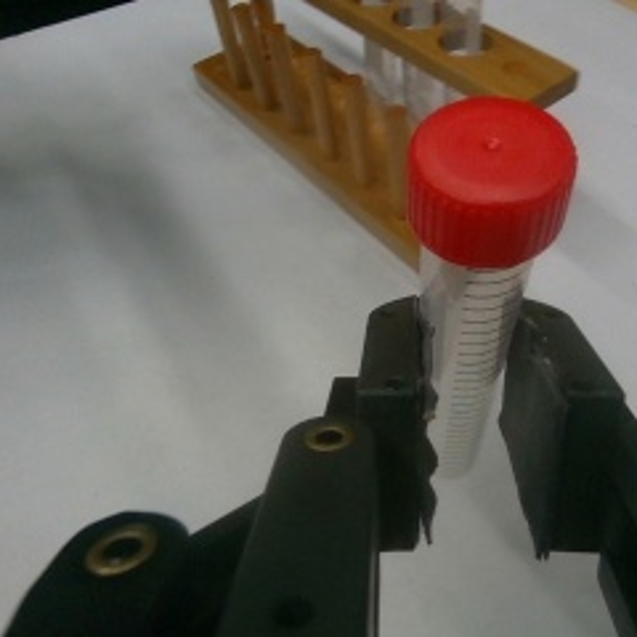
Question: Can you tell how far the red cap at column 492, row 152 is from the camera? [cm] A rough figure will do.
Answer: 6 cm.

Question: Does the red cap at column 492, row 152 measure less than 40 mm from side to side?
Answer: Yes.

